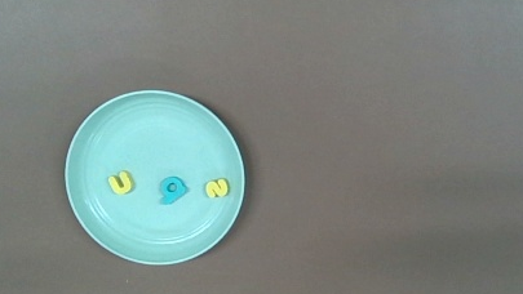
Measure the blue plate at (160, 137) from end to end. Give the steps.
Physical span ≈ 19.8 cm
Endpoints: (66, 177), (244, 177)
Span in pixels = 244 - 66 = 178 px
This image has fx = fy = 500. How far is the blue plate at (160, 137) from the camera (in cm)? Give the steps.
Distance = focal length * physical span / span in pixels = 500 * 19.8 / 178 = 55.6 cm
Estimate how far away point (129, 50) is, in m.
0.550
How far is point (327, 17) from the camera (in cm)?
54.2
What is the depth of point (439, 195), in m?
0.579
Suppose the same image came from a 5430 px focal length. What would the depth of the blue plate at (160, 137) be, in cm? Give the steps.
Distance = focal length * physical span / span in pixels = 5430 * 19.8 / 178 = 604.0 cm
